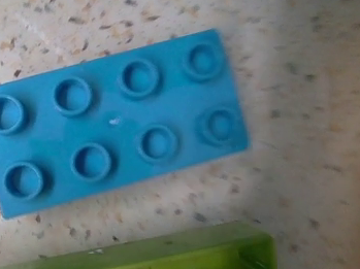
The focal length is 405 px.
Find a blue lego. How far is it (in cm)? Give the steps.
Position in the image: (105, 119)
Edge pixels: (93, 61), (128, 184)
Size in the image = sqrt((128 - 93)^2 + (184 - 61)^2) = 128 px
Physical size ≈ 3.1 cm
Distance from the camera = focal length * physical size / size in the image = 405 * 3.1 / 128 = 9.8 cm
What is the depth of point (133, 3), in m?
0.117
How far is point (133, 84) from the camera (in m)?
0.098
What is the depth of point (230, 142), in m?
0.100
